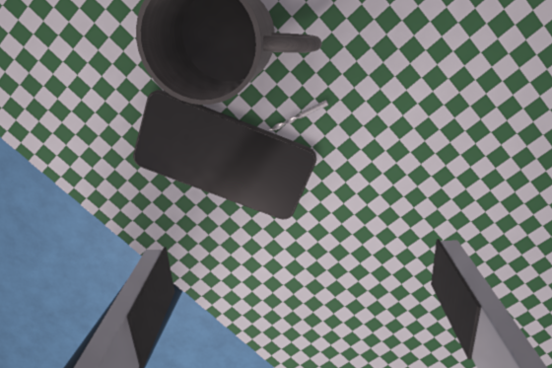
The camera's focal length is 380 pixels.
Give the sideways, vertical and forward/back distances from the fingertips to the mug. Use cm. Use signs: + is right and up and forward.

-7.0, 6.0, 20.5

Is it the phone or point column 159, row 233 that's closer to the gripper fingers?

phone

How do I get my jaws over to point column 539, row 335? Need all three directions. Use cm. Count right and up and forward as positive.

24.8, -22.8, 18.2

